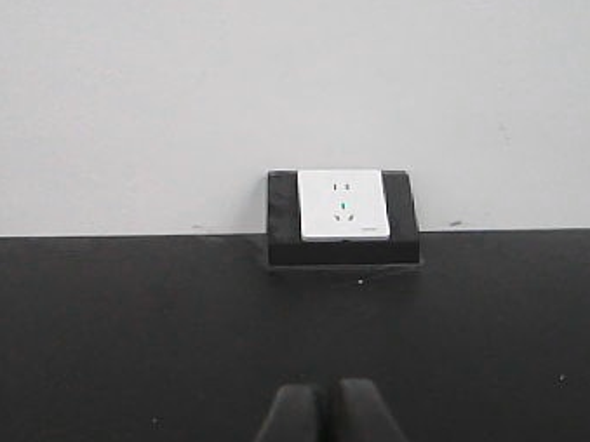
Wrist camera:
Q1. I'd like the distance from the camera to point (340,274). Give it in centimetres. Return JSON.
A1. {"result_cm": 79.7}

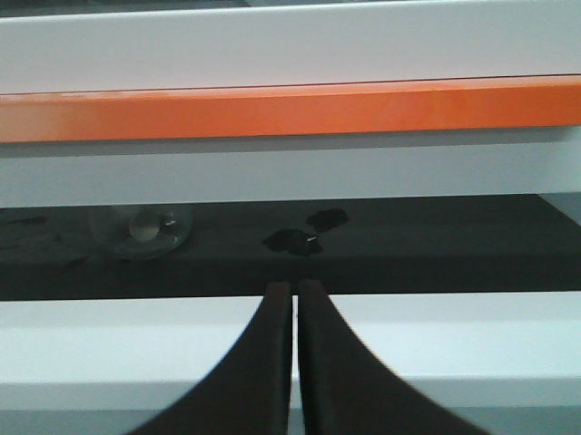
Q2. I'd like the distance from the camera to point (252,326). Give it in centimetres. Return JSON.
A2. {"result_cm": 9.2}

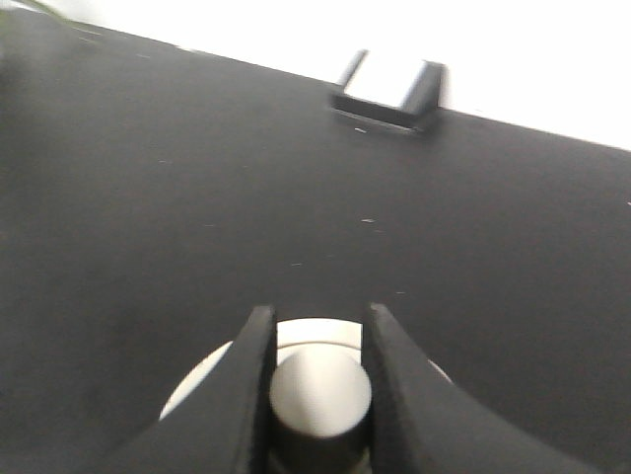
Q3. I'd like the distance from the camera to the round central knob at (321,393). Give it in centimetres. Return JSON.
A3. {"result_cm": 9.9}

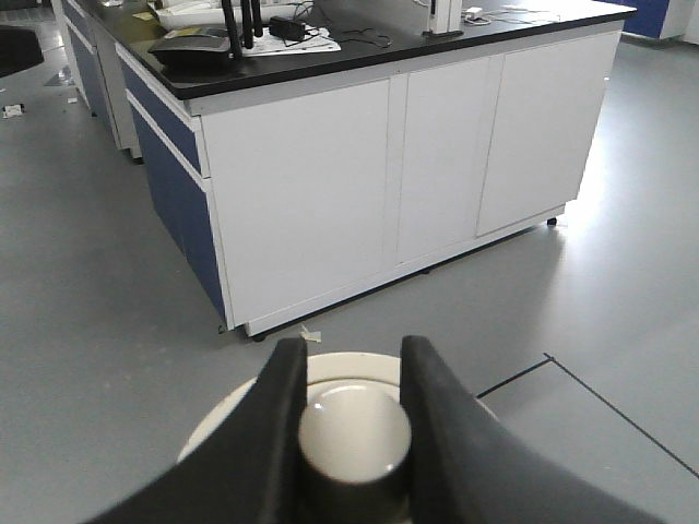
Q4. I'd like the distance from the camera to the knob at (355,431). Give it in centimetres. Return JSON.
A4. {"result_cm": 9.3}

